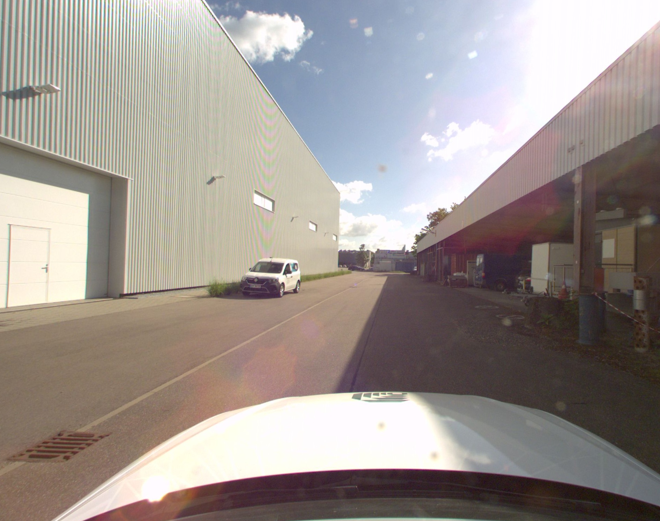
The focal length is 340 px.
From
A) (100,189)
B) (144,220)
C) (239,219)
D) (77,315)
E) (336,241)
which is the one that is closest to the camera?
(77,315)

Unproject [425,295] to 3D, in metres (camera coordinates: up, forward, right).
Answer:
(-1.80, 17.21, 5.06)

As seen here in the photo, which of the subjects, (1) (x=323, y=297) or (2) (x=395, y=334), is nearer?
(2) (x=395, y=334)

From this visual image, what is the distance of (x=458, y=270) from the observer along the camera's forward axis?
26.9m

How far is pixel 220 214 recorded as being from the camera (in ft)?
66.9

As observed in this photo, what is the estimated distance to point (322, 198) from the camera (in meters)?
47.4

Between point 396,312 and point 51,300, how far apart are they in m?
10.8

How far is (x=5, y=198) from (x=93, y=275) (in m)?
3.50

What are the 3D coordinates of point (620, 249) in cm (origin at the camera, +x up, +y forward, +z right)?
(31, 859, 825)

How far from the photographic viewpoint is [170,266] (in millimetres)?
16252

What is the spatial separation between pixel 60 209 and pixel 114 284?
3073mm

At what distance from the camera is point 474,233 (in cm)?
3520

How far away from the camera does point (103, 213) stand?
13589 mm

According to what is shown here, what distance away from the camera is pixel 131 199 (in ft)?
45.6

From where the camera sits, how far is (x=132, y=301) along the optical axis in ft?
42.4

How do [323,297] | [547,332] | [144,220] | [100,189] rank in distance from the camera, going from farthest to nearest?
[323,297] → [144,220] → [100,189] → [547,332]

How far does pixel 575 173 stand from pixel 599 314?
3.41m

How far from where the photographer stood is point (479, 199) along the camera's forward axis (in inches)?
654

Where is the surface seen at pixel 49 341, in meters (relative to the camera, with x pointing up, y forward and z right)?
(-1.48, 7.01, -5.09)

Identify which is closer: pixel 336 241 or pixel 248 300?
pixel 248 300

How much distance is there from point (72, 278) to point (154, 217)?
12.4 feet

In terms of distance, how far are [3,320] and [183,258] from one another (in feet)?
27.8
